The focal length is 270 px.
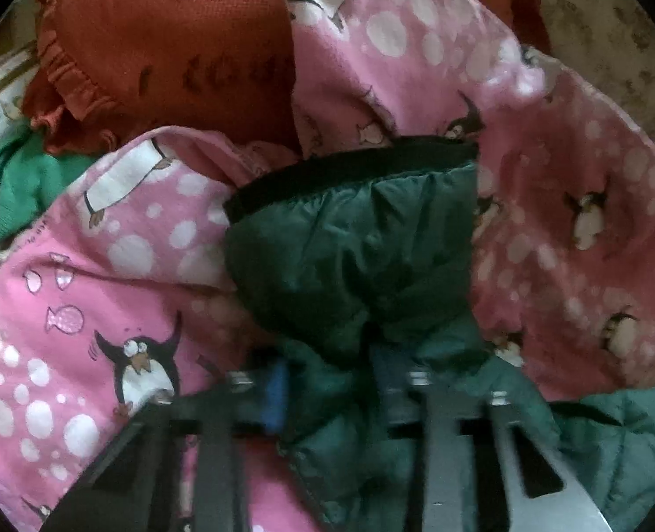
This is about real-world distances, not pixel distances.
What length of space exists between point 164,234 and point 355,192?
67 millimetres

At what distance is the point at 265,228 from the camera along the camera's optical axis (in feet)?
0.23

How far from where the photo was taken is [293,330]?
0.295ft

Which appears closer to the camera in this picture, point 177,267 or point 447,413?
point 447,413

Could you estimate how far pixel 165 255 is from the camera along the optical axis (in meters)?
0.09

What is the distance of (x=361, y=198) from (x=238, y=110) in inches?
2.51

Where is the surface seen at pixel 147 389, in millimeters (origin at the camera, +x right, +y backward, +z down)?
(-76, -88, 53)

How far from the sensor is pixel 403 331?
0.10m

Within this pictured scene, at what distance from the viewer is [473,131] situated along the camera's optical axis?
0.352ft

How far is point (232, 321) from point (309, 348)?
3.5cm

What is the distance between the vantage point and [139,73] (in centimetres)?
7.1

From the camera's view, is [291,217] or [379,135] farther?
[379,135]

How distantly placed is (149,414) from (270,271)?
60mm

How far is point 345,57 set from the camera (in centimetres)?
7.1

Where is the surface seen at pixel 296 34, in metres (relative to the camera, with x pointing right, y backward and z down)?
(-0.011, -0.067, -0.079)

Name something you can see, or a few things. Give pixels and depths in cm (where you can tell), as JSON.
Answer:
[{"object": "pink penguin-print blanket", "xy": [124, 311], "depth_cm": 8.3}, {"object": "orange-red ruffled cushion", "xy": [155, 60]}]

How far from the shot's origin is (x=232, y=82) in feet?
0.27
